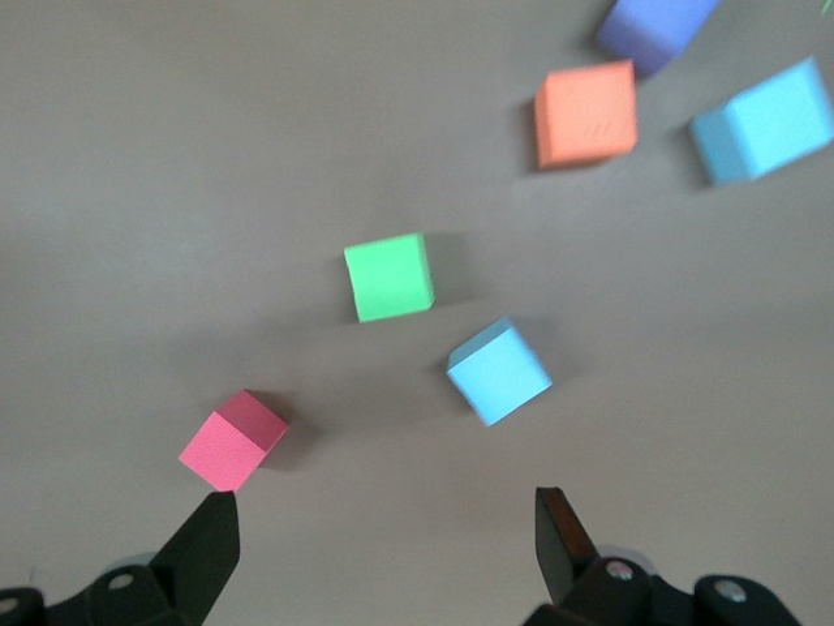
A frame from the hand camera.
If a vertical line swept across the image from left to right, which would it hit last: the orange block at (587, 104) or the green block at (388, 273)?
The orange block.
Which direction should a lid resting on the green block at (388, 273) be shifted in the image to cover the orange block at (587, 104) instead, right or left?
Right.
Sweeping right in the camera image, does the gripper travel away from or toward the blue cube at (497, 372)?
Toward.
